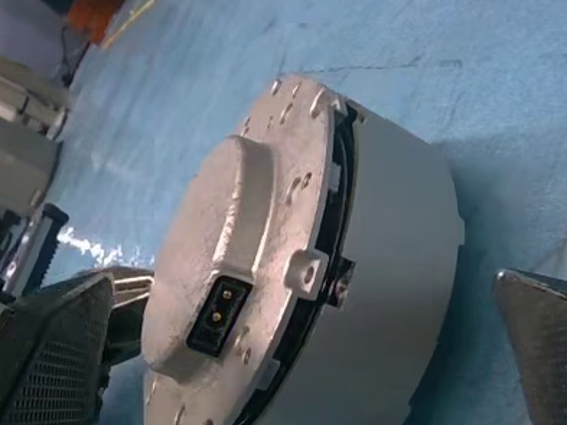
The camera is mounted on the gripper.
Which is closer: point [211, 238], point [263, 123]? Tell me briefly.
Closer: point [211, 238]
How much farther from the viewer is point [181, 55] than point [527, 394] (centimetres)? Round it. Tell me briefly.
Roughly 35 centimeters farther from the camera.
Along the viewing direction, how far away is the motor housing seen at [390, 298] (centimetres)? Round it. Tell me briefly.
10 centimeters or so.
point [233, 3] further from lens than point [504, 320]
yep
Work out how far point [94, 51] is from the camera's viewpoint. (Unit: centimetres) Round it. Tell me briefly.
That's 100 centimeters.
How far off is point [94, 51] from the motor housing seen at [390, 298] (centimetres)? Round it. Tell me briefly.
Straight line: 101 centimeters.
